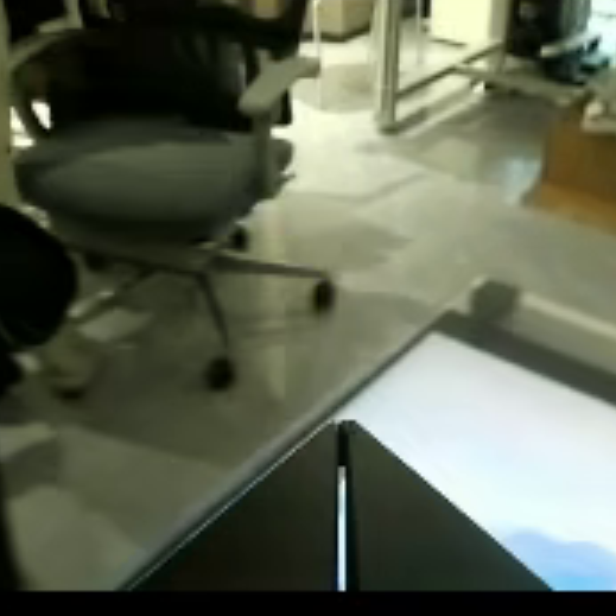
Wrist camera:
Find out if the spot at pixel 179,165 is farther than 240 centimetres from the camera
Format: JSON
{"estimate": false}

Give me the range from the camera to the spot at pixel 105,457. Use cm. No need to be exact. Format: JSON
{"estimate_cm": 106}

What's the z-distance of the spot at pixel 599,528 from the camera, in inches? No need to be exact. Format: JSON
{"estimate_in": 23}

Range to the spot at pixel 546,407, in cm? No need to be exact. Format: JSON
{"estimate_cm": 70}

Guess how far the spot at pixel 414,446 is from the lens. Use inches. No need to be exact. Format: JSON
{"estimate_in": 26}

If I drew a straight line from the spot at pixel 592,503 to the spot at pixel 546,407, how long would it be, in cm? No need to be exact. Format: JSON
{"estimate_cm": 11}

